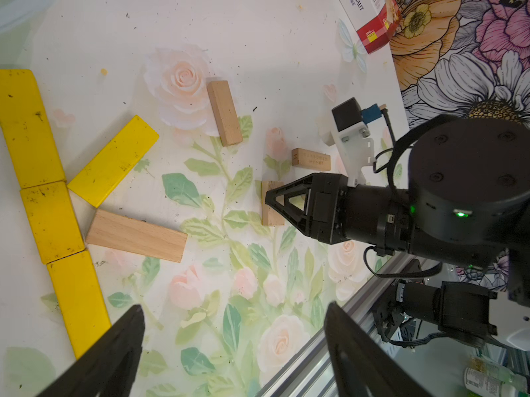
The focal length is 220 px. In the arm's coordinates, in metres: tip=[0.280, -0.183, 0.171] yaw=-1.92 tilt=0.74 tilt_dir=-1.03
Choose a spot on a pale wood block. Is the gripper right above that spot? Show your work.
Pale wood block: pixel (271, 219)
Going straight down, the gripper lands at: (163, 257)
Gap right in the picture ≈ 0.145 m
Gap up in the picture ≈ 0.034 m
Picture right, in the arm's axes = (cos(yaw), sin(yaw)) = (cos(-1.92), sin(-1.92)) = (-0.342, -0.940)
Picture up, in the arm's axes = (-sin(yaw), cos(yaw)) = (0.940, -0.342)
Move = gap right × picture right + gap up × picture up = 0.145 × (-0.342, -0.940) + 0.034 × (0.940, -0.342) = (-0.018, -0.148) m
Goal = tip + move = (0.280, -0.183) + (-0.018, -0.148) = (0.262, -0.331) m
Distance to move = √((-0.018)² + (-0.148)²) = 0.149 m
Lined up (within 0.02 m)? 0.149 ≥ 0.02, so no
